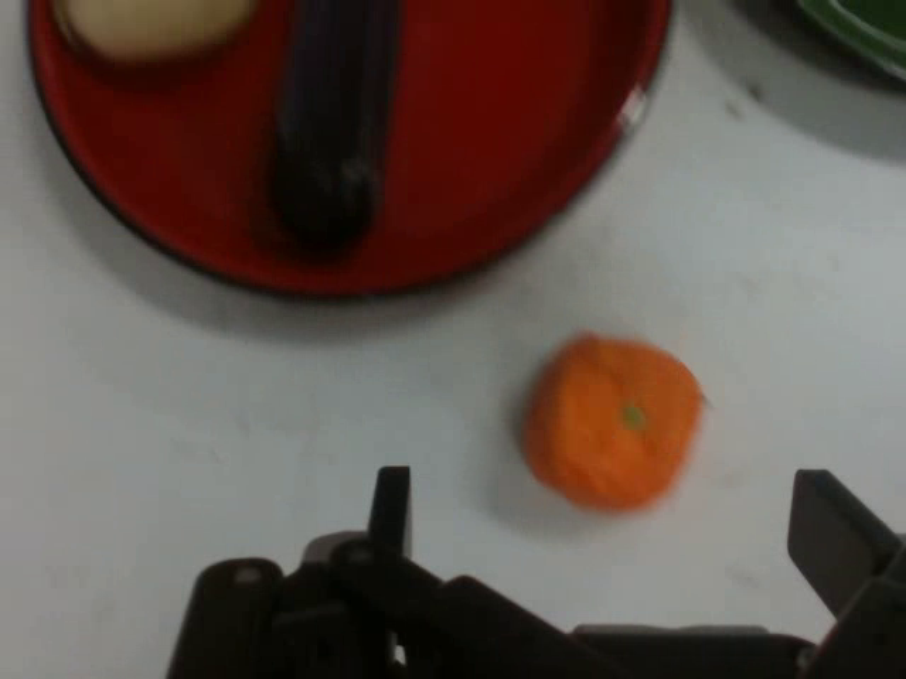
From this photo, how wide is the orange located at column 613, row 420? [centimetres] 5.5 centimetres wide.
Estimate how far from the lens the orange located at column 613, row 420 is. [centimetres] About 27.2 centimetres from the camera.
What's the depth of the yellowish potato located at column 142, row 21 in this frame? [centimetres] Looks like 31.6 centimetres.
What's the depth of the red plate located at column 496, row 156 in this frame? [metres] About 0.335 metres from the camera.
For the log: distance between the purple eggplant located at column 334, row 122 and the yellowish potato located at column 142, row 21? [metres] The distance is about 0.082 metres.
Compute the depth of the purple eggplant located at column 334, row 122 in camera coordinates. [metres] Maybe 0.306 metres.
